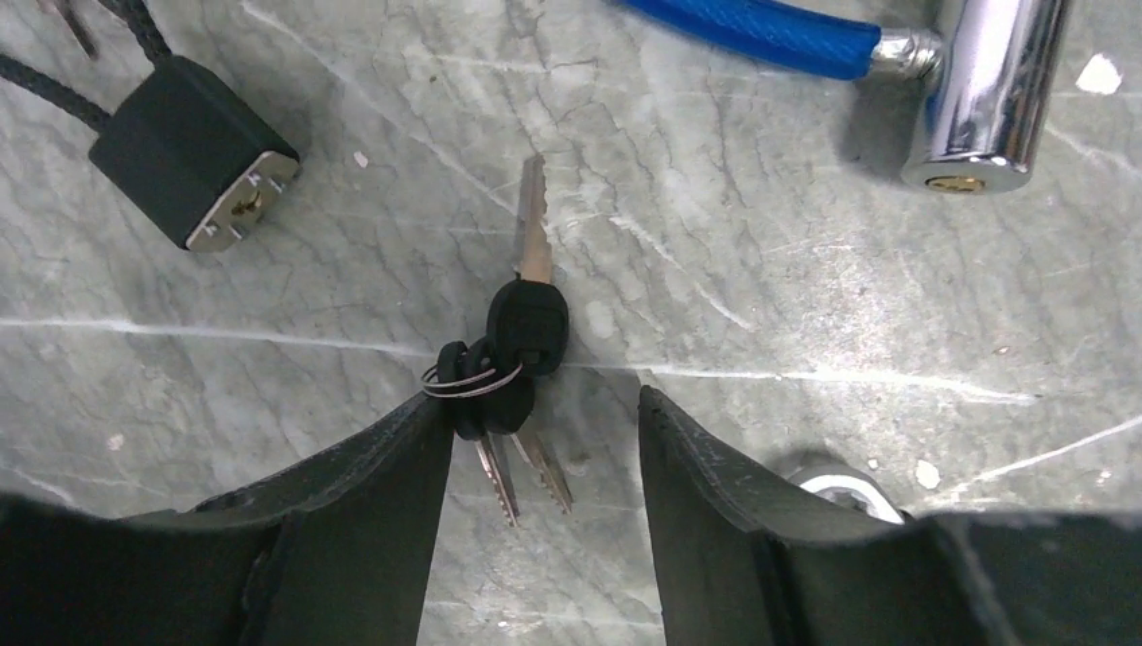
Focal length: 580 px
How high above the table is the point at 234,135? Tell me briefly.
It's 1.9 centimeters up.
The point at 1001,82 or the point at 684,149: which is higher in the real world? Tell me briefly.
The point at 1001,82 is higher.
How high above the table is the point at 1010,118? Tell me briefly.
It's 2.6 centimeters up.
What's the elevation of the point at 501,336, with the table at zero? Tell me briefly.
Its height is 1.6 centimeters.
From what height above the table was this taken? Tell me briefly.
The camera is at 15.2 centimeters.
